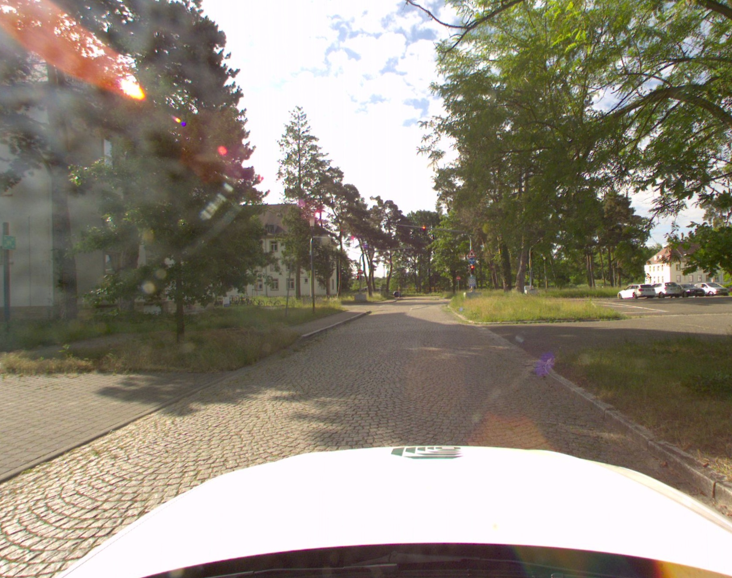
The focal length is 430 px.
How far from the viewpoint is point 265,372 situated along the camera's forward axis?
908cm

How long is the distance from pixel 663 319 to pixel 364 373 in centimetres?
1460

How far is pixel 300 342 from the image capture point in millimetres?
13745

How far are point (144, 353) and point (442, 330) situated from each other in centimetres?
899

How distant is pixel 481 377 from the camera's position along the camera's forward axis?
709 centimetres

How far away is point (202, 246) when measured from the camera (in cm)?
1128

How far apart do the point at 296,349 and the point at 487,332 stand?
680cm

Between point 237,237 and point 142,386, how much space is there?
213 inches

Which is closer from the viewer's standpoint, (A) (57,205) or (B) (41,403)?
(B) (41,403)

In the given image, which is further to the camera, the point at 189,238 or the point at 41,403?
the point at 189,238

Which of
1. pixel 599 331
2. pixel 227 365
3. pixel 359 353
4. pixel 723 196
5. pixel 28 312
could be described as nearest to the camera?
pixel 723 196

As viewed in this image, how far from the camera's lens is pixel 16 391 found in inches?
322

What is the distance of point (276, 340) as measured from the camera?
492 inches

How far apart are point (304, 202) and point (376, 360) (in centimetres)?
4662

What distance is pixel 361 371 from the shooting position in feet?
26.6

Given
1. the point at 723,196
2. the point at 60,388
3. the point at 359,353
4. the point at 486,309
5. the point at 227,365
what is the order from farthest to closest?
the point at 486,309 > the point at 359,353 > the point at 227,365 > the point at 60,388 > the point at 723,196

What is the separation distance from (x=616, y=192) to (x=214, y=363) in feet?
29.7

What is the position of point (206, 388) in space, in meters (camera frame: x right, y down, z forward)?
(-2.72, 1.73, 7.97)

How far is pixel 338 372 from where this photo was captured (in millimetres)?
8087

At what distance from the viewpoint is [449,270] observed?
64.0m

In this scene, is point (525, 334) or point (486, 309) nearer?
point (525, 334)

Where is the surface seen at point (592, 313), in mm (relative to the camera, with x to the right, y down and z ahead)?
(10229, 1078, 17926)

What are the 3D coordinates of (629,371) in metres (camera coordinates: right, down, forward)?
(3.75, 1.16, 5.59)
